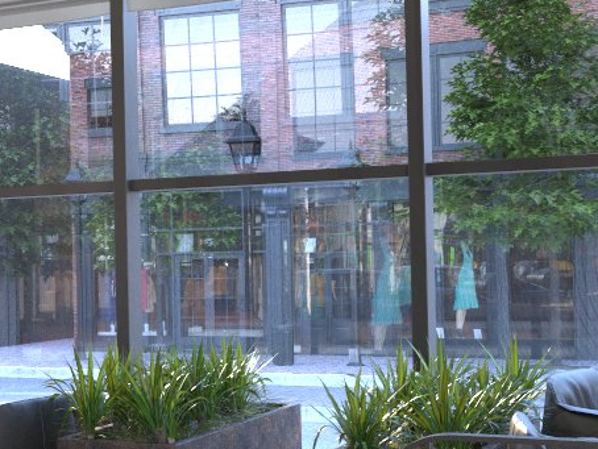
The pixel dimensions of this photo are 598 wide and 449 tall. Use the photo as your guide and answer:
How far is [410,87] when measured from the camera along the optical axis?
7.30 metres

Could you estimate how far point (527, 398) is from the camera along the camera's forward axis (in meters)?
6.70

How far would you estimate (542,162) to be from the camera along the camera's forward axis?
23.2ft

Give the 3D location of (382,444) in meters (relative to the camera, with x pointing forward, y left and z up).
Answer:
(5.78, -0.40, -1.08)

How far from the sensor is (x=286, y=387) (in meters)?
20.1

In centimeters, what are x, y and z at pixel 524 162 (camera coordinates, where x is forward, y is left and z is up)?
(711, -132, 36)

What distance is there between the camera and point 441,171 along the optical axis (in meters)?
7.28

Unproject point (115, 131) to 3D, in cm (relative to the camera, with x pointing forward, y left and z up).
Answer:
(801, 127, 65)

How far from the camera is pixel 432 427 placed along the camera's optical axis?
18.1 feet

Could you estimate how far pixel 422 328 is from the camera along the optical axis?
7.25m

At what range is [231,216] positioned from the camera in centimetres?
2430

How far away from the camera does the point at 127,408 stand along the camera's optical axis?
5.94 metres
